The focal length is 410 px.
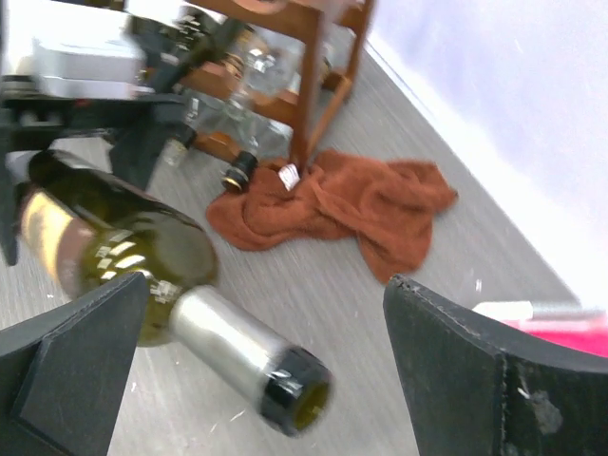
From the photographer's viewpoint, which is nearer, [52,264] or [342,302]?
[52,264]

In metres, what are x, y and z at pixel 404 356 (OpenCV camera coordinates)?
(0.031, 0.040, 0.130)

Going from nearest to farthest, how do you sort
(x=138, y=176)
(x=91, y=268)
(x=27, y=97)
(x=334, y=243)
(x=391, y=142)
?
(x=91, y=268) → (x=27, y=97) → (x=138, y=176) → (x=334, y=243) → (x=391, y=142)

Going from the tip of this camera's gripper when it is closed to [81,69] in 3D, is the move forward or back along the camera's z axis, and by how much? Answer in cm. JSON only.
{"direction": "forward", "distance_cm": 2.8}

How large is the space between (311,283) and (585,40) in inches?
15.60

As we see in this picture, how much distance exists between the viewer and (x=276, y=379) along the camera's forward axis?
13.8cm

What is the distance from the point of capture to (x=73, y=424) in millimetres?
92

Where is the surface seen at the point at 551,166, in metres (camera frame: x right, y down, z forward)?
(0.311, -0.077, 0.544)

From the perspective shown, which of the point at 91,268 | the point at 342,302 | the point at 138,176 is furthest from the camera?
the point at 342,302

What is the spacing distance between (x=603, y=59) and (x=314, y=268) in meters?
0.38

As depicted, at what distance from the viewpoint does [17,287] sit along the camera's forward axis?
0.46 m

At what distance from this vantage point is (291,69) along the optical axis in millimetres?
482

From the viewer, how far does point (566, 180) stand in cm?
53.3

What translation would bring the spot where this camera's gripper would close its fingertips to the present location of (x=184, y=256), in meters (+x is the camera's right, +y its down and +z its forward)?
(-0.039, -0.007, 0.036)

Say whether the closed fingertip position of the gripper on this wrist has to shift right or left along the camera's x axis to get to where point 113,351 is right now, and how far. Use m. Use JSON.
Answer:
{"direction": "left", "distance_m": 0.041}

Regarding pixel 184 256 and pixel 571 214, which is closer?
pixel 184 256

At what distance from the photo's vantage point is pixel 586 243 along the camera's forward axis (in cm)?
53.7

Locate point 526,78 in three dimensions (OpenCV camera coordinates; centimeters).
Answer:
(27.4, -18.5, 53.1)

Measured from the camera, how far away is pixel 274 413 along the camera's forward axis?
140mm

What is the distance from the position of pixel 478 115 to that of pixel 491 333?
0.59 metres

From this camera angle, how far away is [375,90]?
27.32 inches

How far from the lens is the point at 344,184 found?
1.722 ft

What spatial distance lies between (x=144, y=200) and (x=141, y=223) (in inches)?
0.90

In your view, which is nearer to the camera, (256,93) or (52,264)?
(52,264)

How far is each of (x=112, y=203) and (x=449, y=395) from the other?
6.93 inches

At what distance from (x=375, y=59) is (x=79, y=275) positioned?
0.68 m

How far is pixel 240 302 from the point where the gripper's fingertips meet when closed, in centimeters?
34.4
